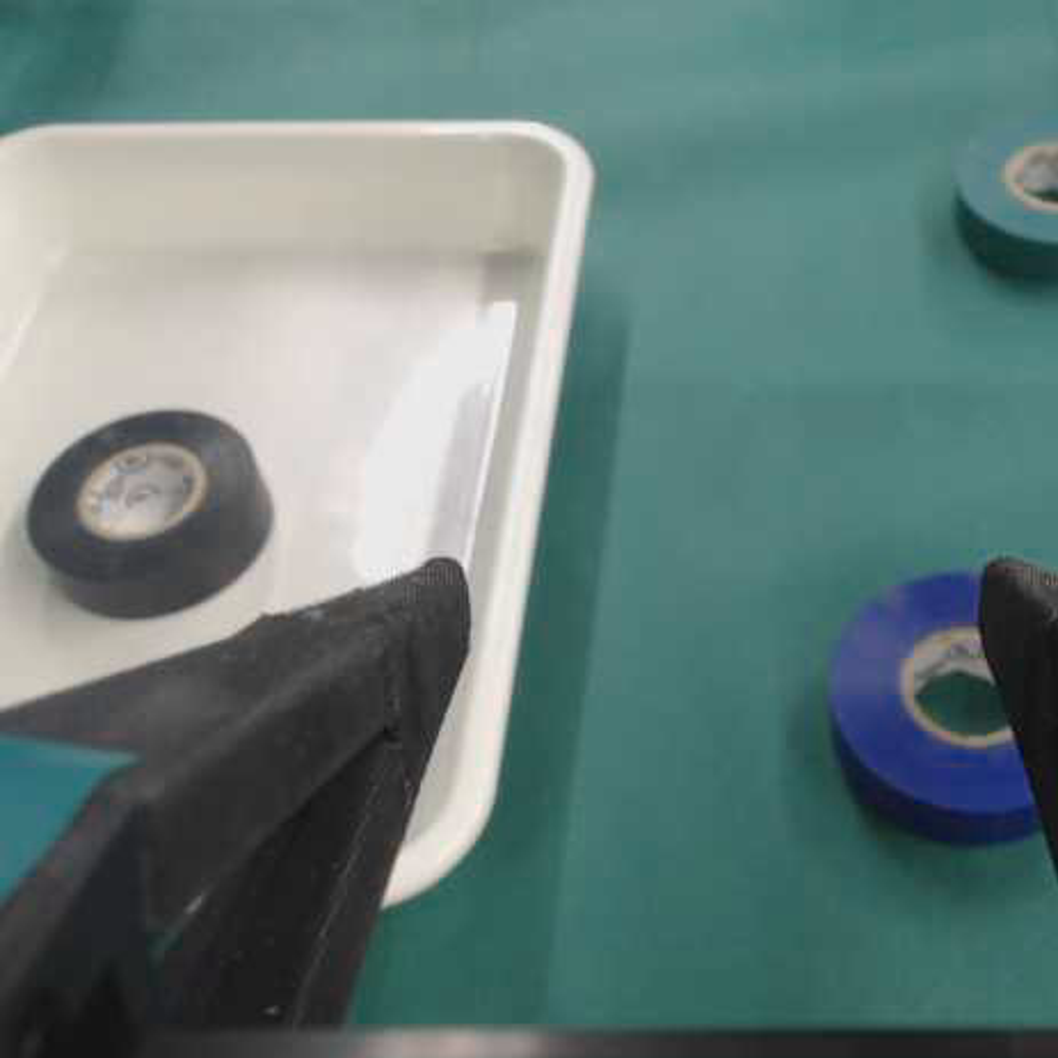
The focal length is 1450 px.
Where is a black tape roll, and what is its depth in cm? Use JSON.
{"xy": [149, 515], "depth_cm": 43.7}
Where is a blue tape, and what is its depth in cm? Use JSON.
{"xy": [951, 789], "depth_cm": 36.8}
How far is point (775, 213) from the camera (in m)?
0.539
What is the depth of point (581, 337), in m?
0.503
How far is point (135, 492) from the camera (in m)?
0.442
